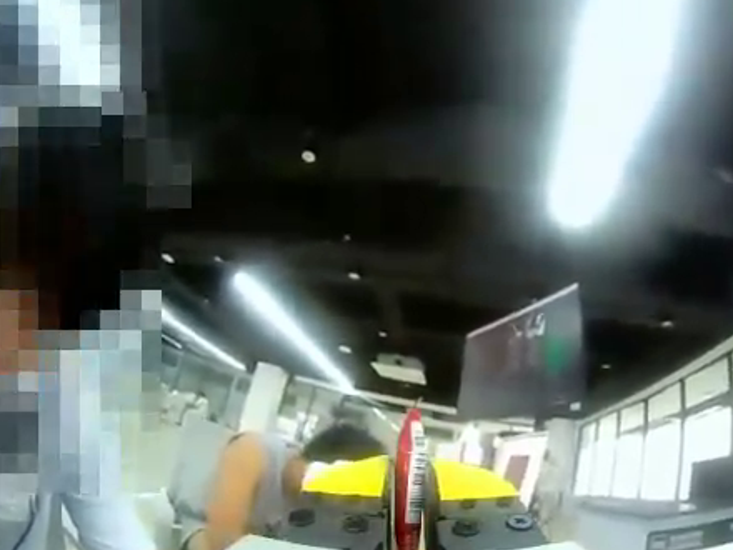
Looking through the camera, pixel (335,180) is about 2.45m away.
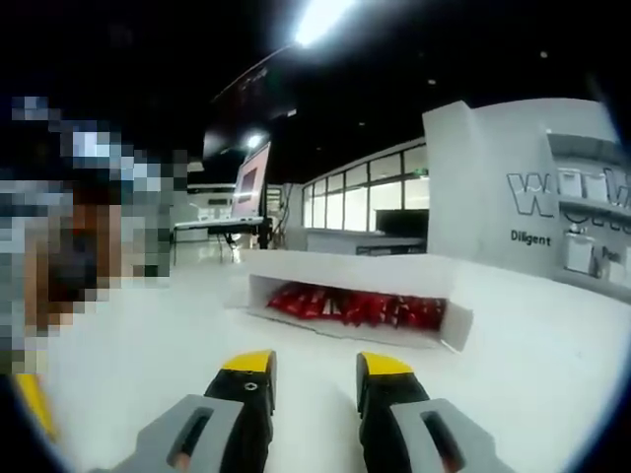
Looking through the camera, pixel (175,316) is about 0.22m away.
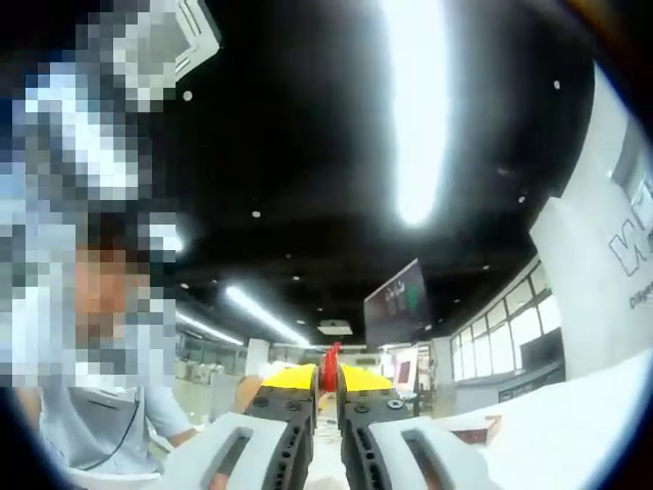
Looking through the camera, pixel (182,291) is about 4.02m away.
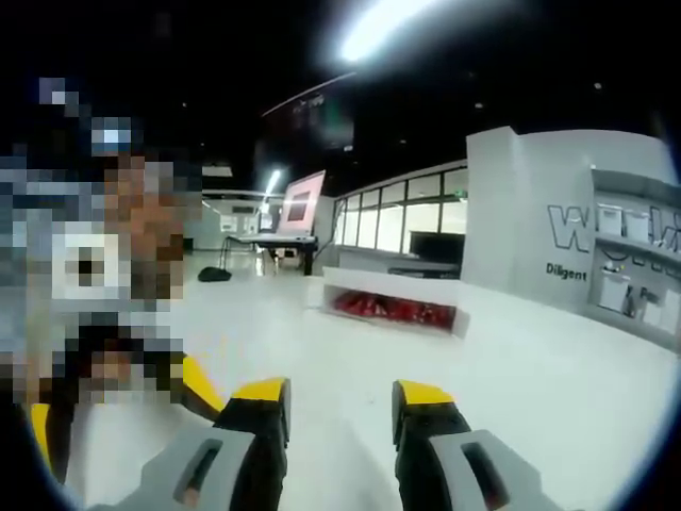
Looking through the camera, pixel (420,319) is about 0.37m away.
